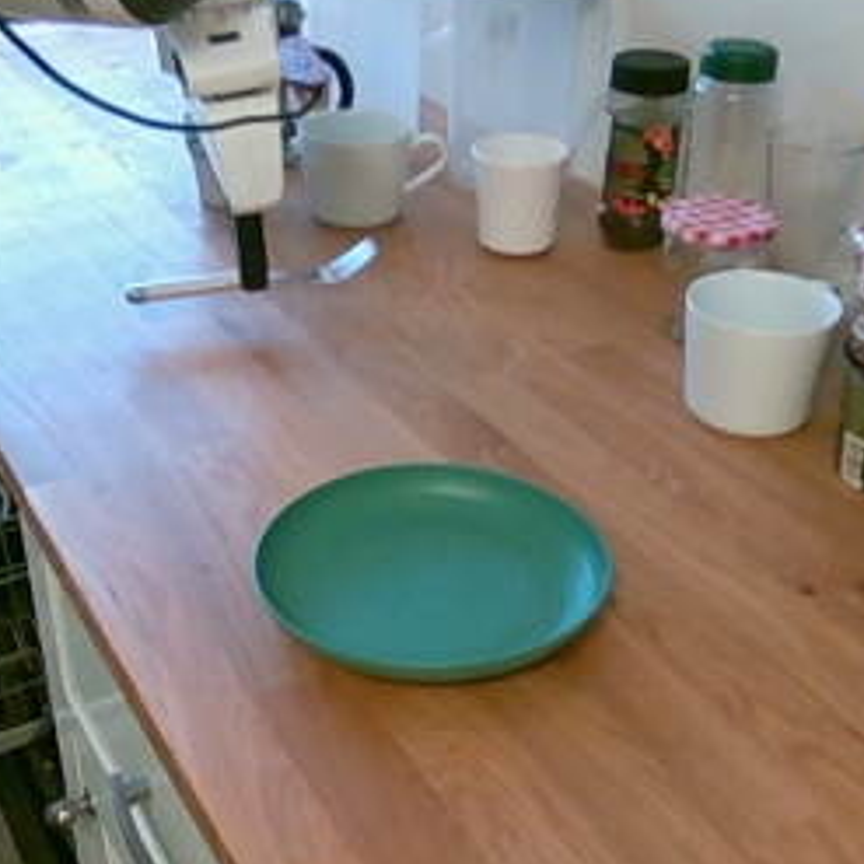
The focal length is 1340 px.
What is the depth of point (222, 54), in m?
0.880
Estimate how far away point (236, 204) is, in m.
0.909
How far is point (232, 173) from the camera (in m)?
0.896
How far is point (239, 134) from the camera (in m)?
0.886
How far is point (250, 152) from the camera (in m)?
0.892
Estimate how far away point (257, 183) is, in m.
0.903
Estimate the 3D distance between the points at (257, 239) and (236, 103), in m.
0.145
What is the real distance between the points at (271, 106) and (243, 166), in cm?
4.3
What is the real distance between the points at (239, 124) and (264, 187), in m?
0.044
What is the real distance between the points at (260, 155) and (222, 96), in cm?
4.5
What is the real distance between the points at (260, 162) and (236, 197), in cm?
2.9
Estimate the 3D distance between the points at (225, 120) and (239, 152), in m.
0.022
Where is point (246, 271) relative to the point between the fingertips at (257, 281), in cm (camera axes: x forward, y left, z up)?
-1.9, 0.6, 0.5
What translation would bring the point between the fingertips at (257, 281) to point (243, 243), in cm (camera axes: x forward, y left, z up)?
-3.8, 0.7, 2.3
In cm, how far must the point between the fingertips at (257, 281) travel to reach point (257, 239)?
4.5
